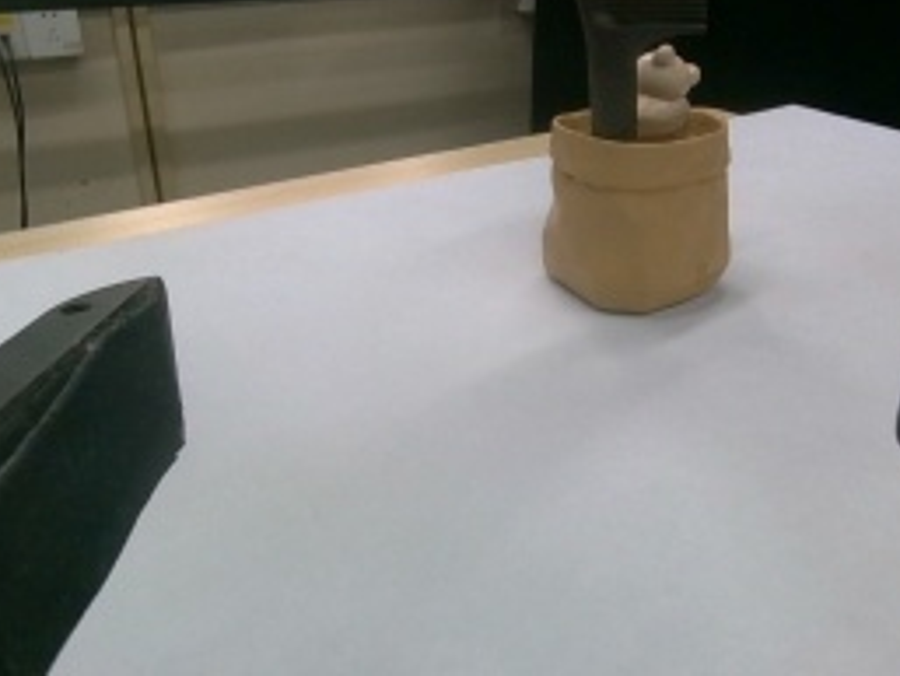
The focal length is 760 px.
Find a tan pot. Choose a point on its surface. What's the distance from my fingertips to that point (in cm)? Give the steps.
Where the fingertips would meet: pixel (527, 306), depth: about 11.4 cm
Tan pot: pixel (639, 211), depth: about 30.9 cm
Ahead = object depth - fingertip depth = 30.9 - 11.4 = 19.5 cm
Right of the fingertips: about 6.2 cm
Down from the fingertips: about -2.5 cm
Straight-line distance = sqrt(ahead^2 + right^2 + down^2) = sqrt(19.5^2 + 6.2^2 + (-2.5)^2) = 20.6 cm
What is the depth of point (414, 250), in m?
0.392
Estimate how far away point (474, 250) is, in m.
0.392
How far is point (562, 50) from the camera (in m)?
1.488
